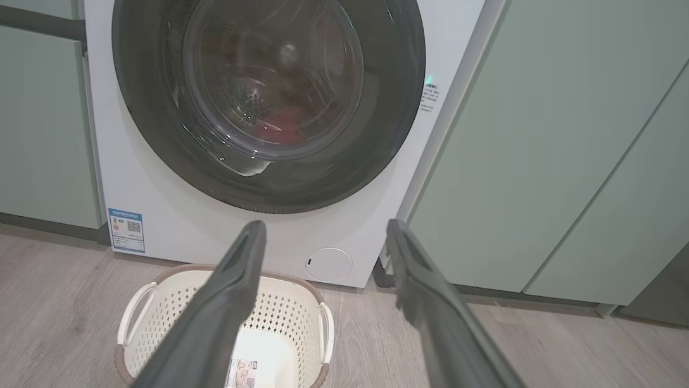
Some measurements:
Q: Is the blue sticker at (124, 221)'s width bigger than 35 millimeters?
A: yes
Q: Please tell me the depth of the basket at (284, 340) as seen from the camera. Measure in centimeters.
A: 62.6 centimeters
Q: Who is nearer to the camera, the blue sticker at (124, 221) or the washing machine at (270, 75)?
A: the washing machine
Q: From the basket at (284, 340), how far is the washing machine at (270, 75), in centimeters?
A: 51.2 centimeters
